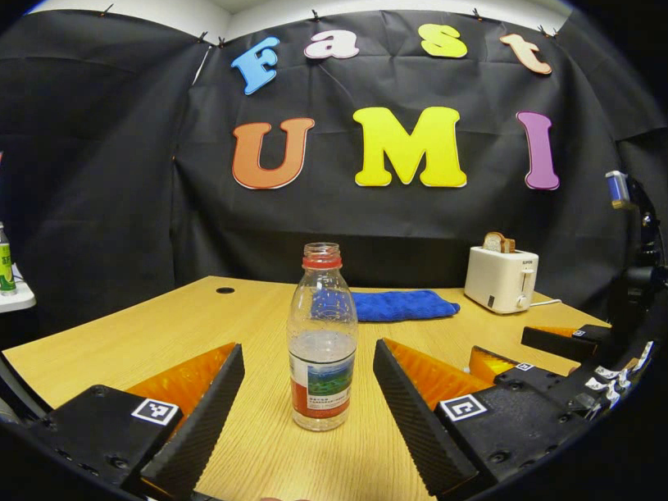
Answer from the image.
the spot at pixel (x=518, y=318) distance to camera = 45.4 centimeters
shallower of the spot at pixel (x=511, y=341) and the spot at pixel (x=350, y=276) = the spot at pixel (x=511, y=341)
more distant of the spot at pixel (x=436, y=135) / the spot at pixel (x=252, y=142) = the spot at pixel (x=252, y=142)
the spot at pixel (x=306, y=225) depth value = 73.5 centimeters
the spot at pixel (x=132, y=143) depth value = 57.3 centimeters
